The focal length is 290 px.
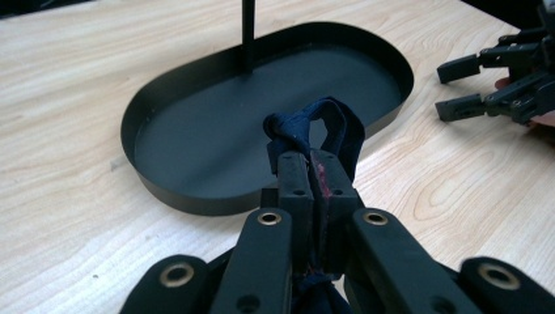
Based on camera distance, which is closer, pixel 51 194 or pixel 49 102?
pixel 51 194

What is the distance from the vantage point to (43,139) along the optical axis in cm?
24.4

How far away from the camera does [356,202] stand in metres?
0.08

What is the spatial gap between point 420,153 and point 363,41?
15.5 centimetres

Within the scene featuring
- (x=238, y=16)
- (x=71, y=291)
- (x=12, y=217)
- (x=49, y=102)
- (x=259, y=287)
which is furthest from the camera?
(x=238, y=16)

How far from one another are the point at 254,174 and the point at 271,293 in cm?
19.2

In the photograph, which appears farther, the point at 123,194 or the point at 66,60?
the point at 66,60

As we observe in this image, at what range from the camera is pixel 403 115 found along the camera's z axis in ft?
0.98

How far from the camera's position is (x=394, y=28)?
40.4cm

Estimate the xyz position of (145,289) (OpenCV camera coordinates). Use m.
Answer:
(-0.024, 0.024, 0.051)

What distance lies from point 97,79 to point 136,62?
0.146 feet

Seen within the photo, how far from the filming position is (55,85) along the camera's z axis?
0.28 m

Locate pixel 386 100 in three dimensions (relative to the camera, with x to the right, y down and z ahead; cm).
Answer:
(11.9, -6.3, 30.9)

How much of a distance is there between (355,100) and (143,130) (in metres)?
0.21

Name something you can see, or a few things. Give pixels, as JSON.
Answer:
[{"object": "dark blue fabric band", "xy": [340, 124]}]

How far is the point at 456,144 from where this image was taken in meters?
0.28

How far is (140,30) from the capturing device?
34.9cm

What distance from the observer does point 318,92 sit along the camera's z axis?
306mm
